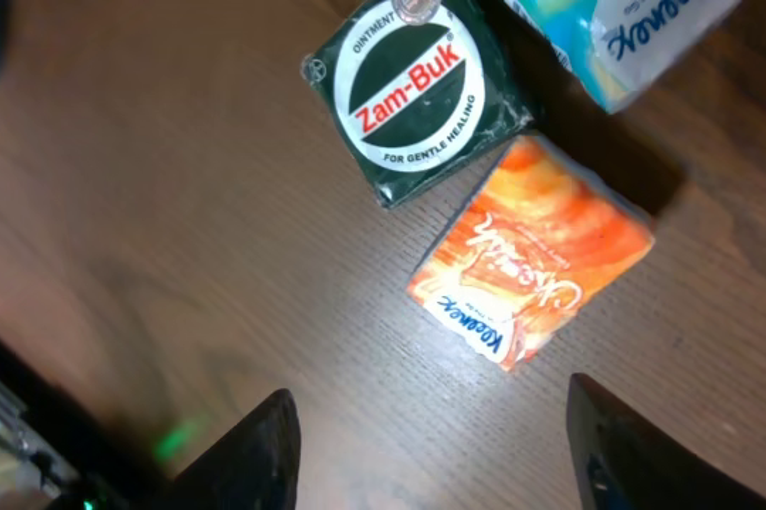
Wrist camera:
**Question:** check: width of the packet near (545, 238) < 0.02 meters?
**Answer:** no

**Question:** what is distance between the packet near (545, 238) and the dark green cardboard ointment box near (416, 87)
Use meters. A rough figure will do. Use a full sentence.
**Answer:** A straight line from the packet near (545, 238) to the dark green cardboard ointment box near (416, 87) would be 0.06 meters long.

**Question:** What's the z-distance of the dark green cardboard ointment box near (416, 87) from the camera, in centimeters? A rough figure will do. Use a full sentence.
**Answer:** From where the picture was taken, the dark green cardboard ointment box near (416, 87) is about 15 centimeters away.

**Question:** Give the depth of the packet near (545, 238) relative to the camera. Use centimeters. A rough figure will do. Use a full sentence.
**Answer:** From the viewpoint of this photo, the packet near (545, 238) is 14 centimeters away.

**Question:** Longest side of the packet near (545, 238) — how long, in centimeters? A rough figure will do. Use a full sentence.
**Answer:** Judging from the image, the packet near (545, 238) is about 7 centimeters long.

